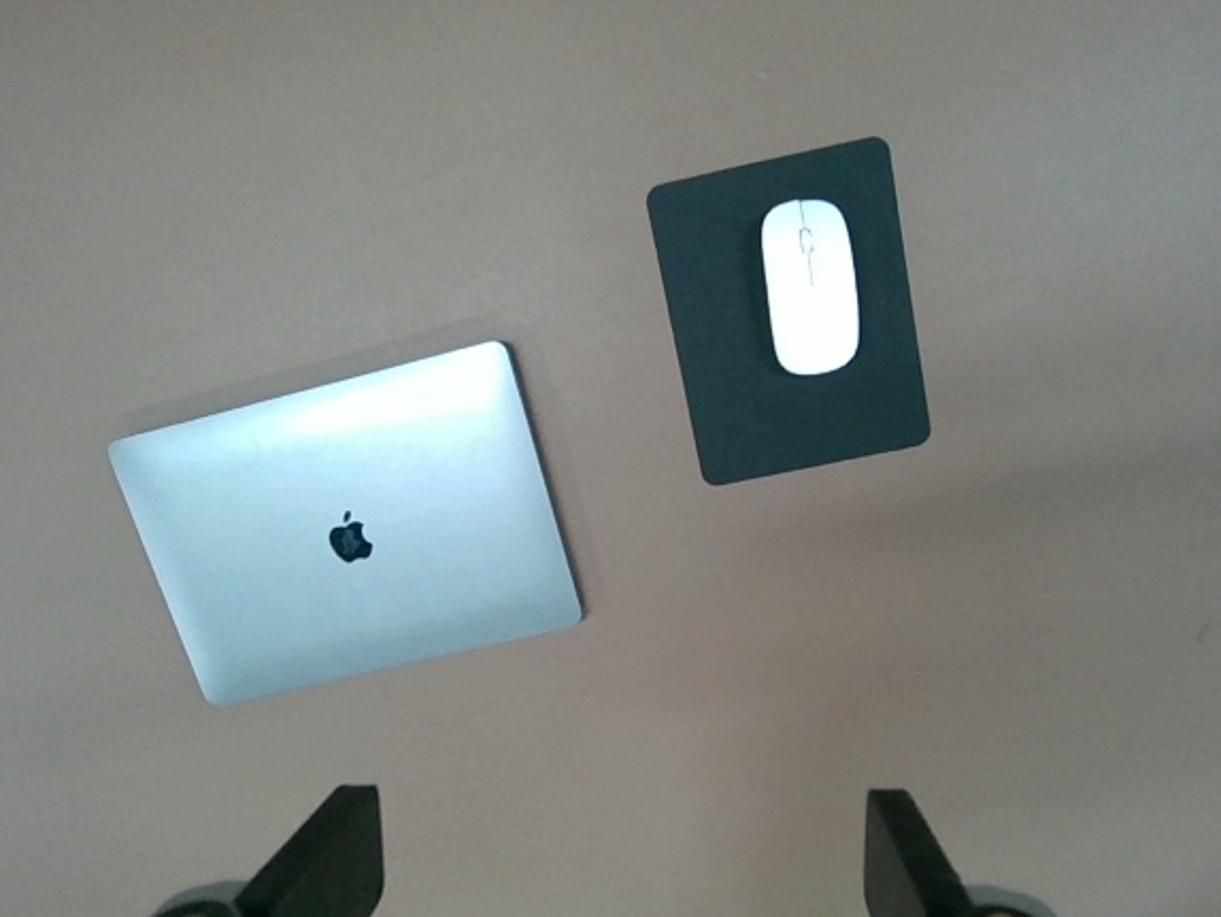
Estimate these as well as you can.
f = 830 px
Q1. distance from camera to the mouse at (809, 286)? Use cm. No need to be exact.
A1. 54 centimeters

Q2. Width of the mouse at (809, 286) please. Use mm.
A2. 60 millimeters

